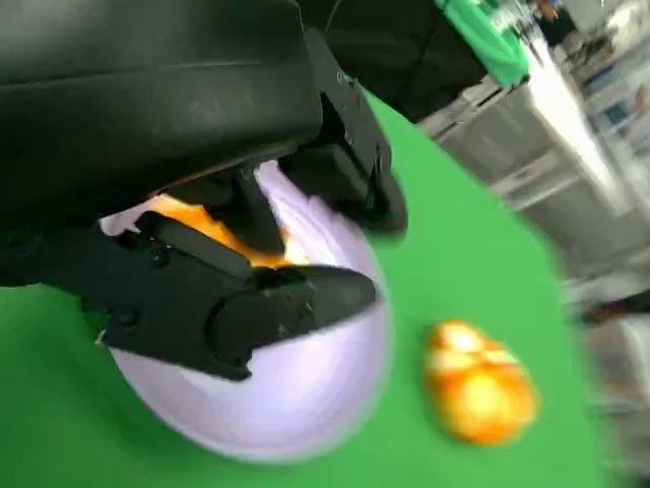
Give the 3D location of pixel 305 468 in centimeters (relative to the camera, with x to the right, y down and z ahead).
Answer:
(-1.6, 14.5, 25.8)

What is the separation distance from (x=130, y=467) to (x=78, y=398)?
41mm

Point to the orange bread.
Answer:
(199,226)

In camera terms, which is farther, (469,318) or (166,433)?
(469,318)

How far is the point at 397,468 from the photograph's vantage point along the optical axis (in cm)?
31.5

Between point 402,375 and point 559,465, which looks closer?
point 402,375

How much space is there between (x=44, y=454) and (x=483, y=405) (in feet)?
1.076

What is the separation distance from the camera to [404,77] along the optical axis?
3.140ft

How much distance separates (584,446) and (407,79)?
0.817 meters

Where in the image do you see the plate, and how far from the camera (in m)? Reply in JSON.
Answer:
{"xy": [295, 406], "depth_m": 0.259}

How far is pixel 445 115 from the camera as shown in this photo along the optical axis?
1.039m

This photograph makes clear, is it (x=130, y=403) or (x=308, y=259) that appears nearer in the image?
(x=130, y=403)

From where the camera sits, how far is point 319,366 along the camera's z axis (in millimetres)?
286

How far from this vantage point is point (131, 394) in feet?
0.659

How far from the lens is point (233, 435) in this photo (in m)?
0.217

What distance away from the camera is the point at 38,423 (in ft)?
0.563

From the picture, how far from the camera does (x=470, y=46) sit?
88.4 cm

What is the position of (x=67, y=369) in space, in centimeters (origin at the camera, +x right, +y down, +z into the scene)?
(-12.4, 5.9, 18.6)

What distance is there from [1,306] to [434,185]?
19.44 inches
